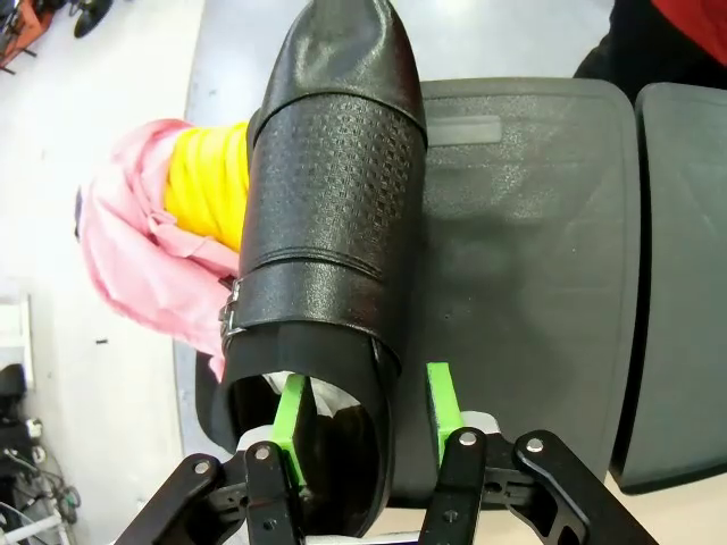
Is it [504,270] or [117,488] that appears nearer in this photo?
[504,270]

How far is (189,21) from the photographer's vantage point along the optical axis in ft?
5.036

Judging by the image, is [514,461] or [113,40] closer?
[514,461]

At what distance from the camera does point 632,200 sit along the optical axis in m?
0.181

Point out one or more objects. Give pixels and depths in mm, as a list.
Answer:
- shoe (328, 226): 145 mm
- stand (523, 249): 200 mm

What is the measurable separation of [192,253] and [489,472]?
556 millimetres

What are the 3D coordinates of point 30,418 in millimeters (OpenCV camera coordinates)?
(-1921, 791, 1690)

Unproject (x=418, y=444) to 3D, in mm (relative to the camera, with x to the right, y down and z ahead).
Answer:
(32, 101, 238)

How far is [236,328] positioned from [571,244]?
0.164 m

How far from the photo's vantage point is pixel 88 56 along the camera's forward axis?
172.0 centimetres

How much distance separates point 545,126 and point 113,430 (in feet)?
6.359

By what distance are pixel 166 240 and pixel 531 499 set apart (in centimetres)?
58.9

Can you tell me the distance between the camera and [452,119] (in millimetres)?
194

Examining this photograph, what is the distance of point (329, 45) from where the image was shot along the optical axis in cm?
16.3

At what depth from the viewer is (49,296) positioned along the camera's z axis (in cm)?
165.2

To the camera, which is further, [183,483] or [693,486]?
[693,486]

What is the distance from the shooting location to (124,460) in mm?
1480

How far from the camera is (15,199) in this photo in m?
1.807
